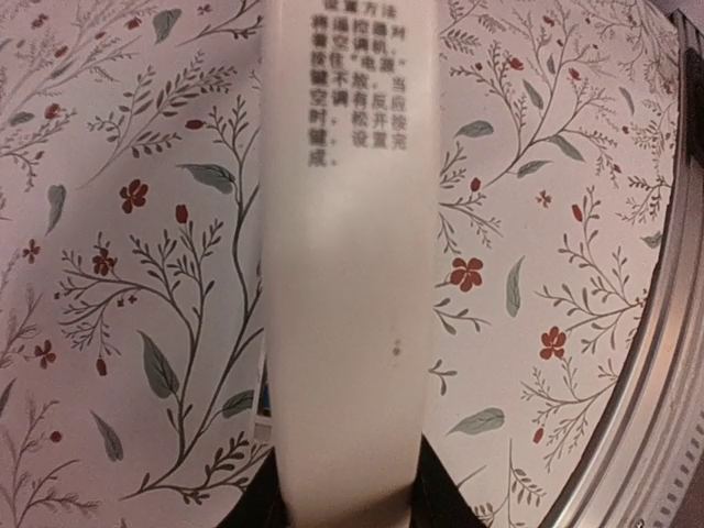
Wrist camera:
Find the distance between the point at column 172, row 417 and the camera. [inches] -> Estimated at 5.7 inches.
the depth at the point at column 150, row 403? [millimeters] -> Around 145 millimeters.
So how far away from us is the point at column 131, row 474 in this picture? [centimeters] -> Close to 13.5 centimeters.
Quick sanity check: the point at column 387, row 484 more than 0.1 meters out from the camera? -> No.
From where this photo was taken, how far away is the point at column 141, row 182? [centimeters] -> The depth is 16.5 centimeters.
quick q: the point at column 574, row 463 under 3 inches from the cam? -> No.
